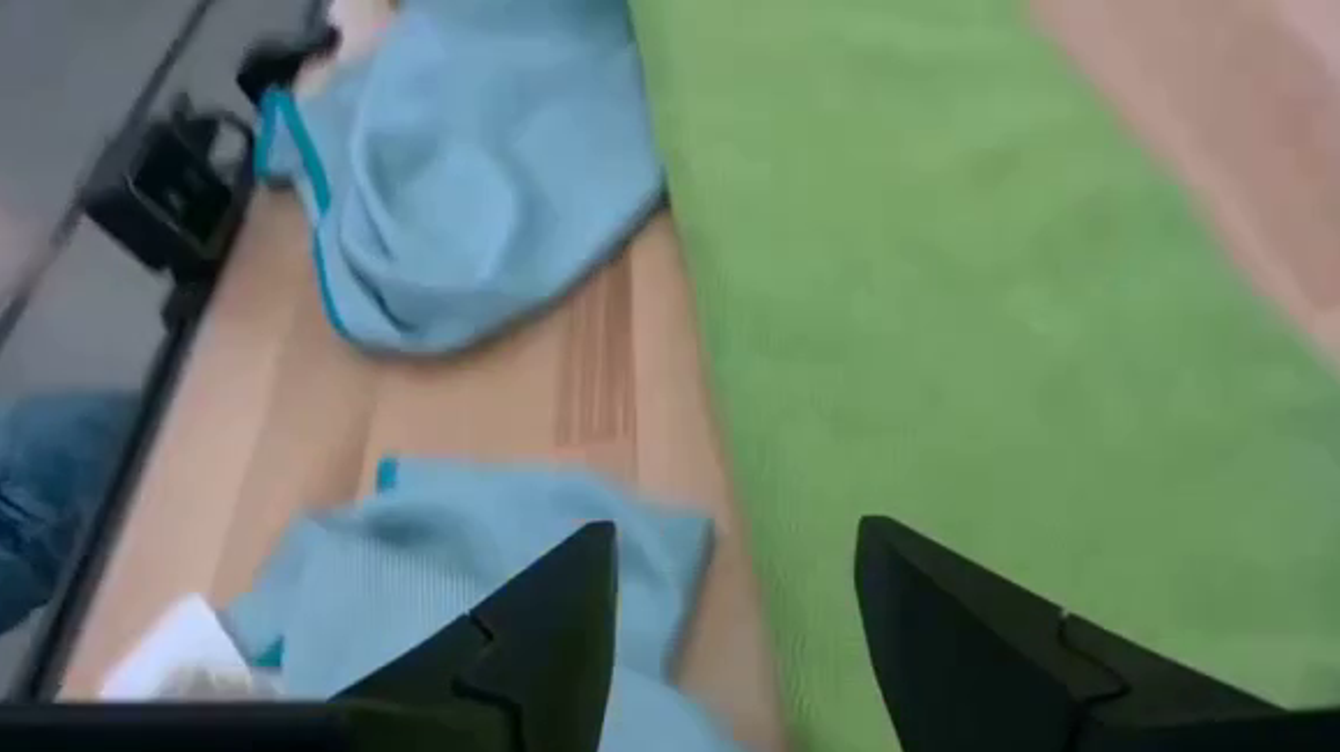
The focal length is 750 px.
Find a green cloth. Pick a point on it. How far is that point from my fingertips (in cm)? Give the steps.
Where the fingertips would meet: pixel (737, 547), depth ≈ 10.9 cm
Green cloth: pixel (1012, 373), depth ≈ 20.7 cm
Ahead = object depth − fingertip depth = 20.7 − 10.9 = 9.8 cm
Right of the fingertips ≈ 8.6 cm
Down from the fingertips ≈ -3.1 cm
Straight-line distance = √(ahead² + right² + down²) = √(9.8² + 8.6² + (-3.1)²) = 13.4 cm
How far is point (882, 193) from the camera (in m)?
0.248
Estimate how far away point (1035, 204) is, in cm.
22.7
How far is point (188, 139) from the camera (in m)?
0.318
